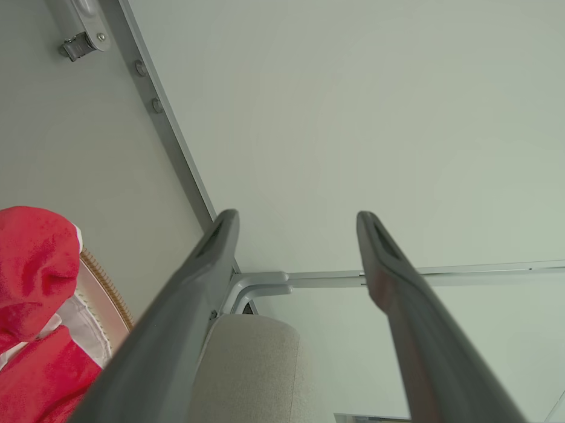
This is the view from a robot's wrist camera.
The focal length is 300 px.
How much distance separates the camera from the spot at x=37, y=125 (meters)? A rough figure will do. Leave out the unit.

0.47

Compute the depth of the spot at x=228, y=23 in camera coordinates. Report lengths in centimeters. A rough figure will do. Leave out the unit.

56

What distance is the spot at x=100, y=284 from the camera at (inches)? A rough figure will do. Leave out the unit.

16

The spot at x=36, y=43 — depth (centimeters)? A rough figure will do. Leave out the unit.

47

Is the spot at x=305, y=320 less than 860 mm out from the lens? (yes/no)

no

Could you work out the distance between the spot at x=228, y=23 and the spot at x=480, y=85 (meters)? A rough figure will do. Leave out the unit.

0.50

